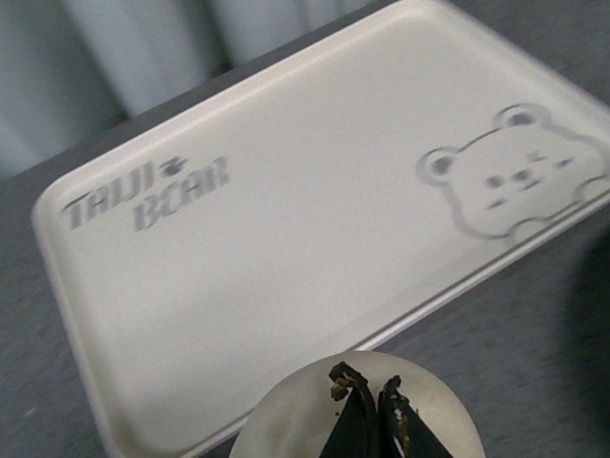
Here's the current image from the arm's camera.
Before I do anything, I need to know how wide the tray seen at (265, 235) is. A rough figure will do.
The span of the tray seen at (265, 235) from edge to edge is 384 mm.
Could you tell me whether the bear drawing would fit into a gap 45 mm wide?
nope
